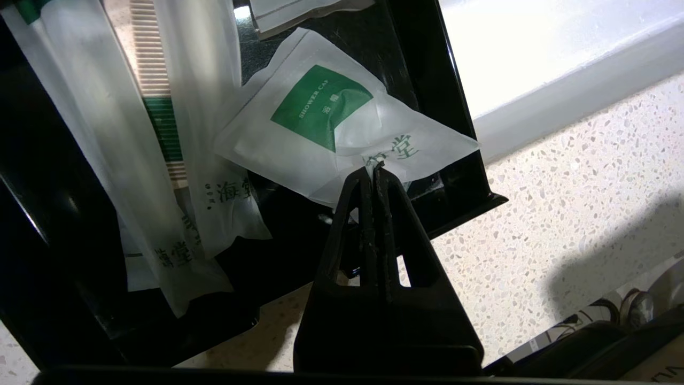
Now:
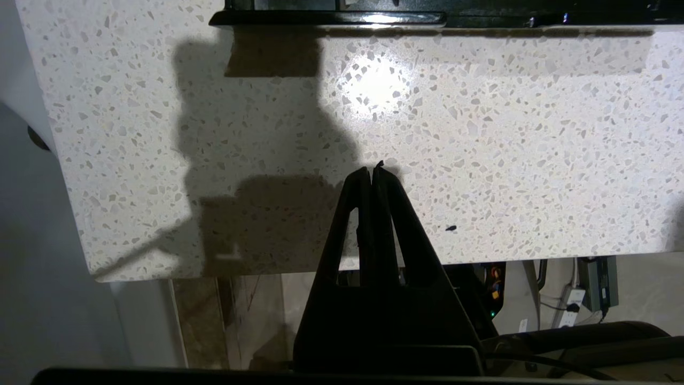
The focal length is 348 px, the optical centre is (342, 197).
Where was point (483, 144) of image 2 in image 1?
hidden
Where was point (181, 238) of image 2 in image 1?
out of view
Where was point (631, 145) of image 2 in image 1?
[483, 264]
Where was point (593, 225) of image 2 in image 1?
[488, 335]
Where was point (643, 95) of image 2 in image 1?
[470, 226]
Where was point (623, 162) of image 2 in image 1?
[484, 279]
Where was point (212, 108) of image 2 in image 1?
out of view
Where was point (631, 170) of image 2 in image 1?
[494, 281]
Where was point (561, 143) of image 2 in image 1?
hidden
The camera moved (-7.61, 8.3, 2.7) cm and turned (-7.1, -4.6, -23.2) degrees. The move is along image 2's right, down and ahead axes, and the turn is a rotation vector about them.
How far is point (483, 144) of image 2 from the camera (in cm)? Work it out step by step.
Same point in image 1: hidden, so can't triangulate
Depth by eye ≈ 19.2 cm
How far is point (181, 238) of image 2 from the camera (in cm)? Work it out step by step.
Same point in image 1: out of view, so can't triangulate
Depth by eye ≈ 19.8 cm
